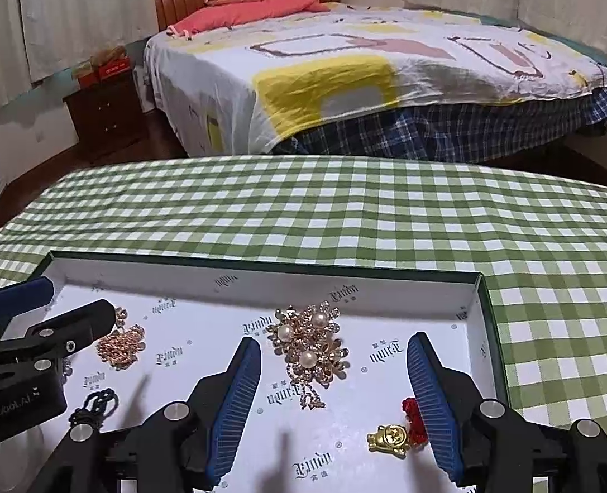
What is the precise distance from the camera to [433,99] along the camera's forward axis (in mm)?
513

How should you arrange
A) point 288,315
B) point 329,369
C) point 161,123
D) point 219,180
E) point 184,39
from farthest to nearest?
point 161,123, point 184,39, point 219,180, point 288,315, point 329,369

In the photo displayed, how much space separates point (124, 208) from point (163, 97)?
4.297ft

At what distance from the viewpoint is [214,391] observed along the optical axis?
8.7 cm

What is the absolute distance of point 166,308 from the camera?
0.224 metres

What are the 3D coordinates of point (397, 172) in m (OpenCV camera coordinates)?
(0.102, -0.082, 0.360)

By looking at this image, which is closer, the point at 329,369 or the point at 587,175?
the point at 329,369

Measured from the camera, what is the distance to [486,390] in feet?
0.449

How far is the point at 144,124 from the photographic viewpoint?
6.225ft

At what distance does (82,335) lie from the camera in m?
0.131

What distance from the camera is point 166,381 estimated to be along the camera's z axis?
0.596 ft

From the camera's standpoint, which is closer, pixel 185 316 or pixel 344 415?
pixel 344 415

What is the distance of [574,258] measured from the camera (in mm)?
213

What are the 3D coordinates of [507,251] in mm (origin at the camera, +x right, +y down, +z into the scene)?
(158, 3, 233)

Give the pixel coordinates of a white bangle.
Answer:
(8, 460)

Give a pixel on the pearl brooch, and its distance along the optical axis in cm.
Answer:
[311,340], 17.9 cm

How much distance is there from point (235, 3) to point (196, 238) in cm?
205.4

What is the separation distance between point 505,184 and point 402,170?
118mm

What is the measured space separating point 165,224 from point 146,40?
86.79 inches
